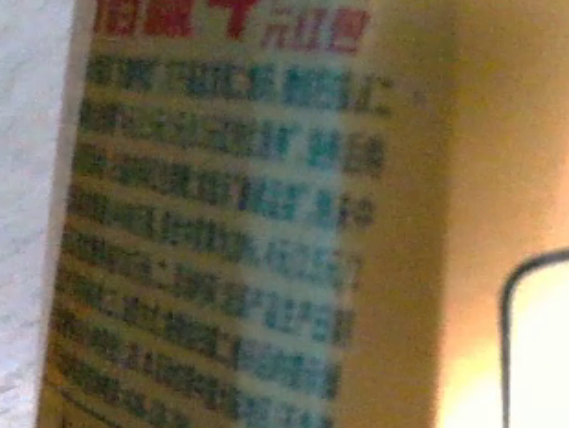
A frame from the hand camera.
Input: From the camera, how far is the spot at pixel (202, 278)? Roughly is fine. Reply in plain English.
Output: Somewhere near 61 mm.
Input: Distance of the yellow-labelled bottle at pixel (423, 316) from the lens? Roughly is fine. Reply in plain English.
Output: 54 mm.
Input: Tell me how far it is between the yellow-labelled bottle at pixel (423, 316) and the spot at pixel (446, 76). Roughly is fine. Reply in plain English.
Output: That's roughly 18 mm.
